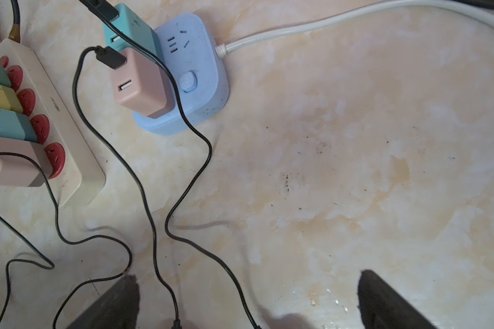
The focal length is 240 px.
Operator: How much left-right adjustment before the fingers are lined up with the cream power strip located at (x=62, y=137)?
Robot: left by 21.0cm
Operator: Robot, how far are your fingertips from the blue socket block located at (x=208, y=65)?
Robot: 18.2cm
Operator: How much approach distance remains between the fingertips and the cream power strip located at (x=62, y=137)?
Robot: 18.3cm
